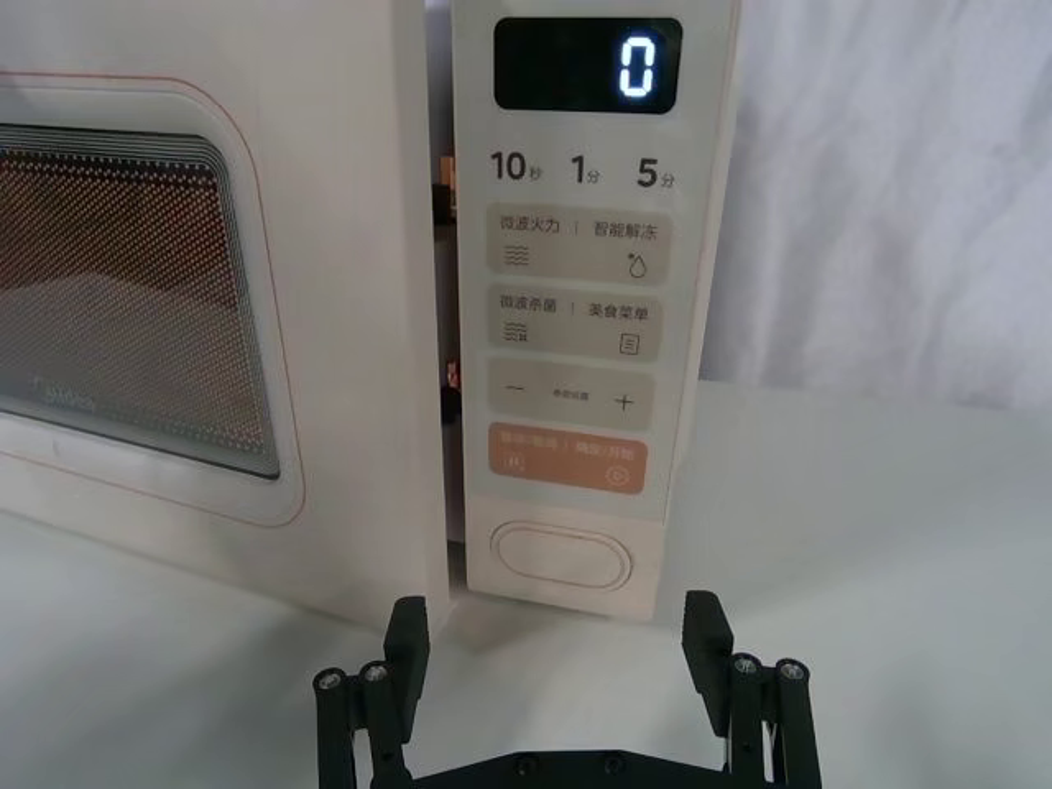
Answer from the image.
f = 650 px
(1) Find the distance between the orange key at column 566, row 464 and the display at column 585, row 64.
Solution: 133 mm
